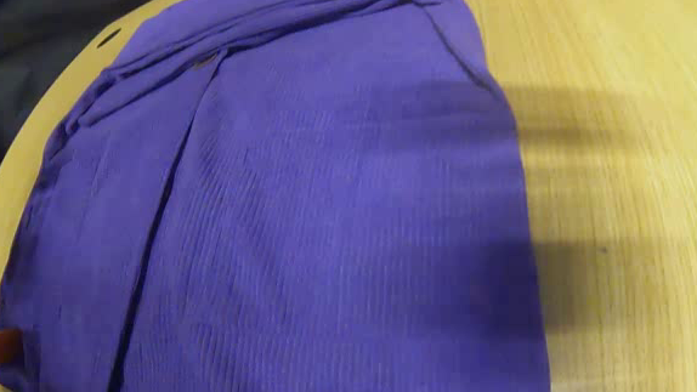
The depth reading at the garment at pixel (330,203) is 0.160 m.
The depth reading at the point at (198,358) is 0.140 m.
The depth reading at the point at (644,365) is 0.094 m.
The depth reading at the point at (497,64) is 0.193 m.
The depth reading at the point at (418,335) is 0.122 m.
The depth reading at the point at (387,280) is 0.135 m.
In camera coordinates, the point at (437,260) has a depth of 0.134 m.
